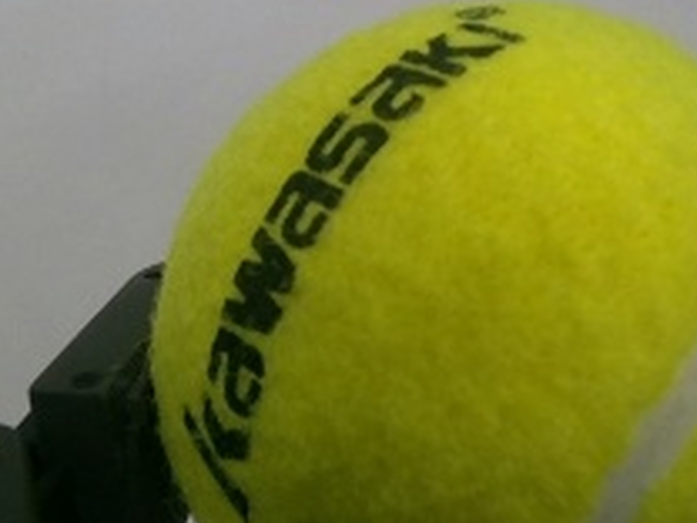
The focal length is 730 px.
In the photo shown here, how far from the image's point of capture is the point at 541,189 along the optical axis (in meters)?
0.04

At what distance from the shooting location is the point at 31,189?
8.57 inches

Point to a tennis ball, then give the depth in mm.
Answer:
(497, 343), 38 mm

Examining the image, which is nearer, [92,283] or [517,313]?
[517,313]

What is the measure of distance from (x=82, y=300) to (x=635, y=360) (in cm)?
19.2

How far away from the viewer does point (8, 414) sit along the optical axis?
0.19 meters

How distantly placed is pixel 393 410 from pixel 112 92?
219mm

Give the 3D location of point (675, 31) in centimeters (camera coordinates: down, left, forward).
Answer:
(-9.4, -13.4, 29.4)

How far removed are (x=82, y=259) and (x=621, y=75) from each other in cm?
19.3

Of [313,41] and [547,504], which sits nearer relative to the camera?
[547,504]

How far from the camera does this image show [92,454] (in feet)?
0.23

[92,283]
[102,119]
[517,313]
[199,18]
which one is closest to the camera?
[517,313]

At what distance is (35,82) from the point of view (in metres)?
0.23

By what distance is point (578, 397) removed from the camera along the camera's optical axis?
38mm

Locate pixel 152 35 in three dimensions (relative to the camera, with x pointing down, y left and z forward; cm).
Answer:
(-7.4, 6.4, 24.5)

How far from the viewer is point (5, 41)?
0.23m

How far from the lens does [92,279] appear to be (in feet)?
0.69
